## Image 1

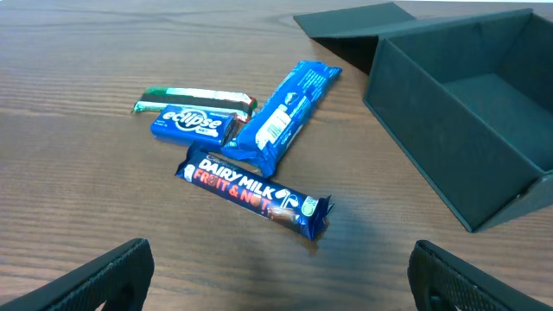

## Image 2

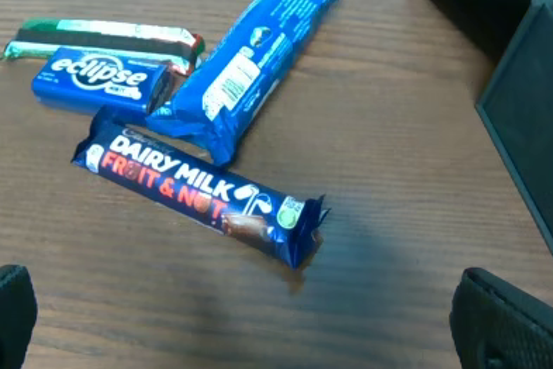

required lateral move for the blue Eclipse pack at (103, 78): left
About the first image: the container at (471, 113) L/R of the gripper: right
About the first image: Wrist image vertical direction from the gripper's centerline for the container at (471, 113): up
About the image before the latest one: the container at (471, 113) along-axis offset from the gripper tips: 12.6 cm
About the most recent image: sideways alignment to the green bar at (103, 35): 9.3 cm left
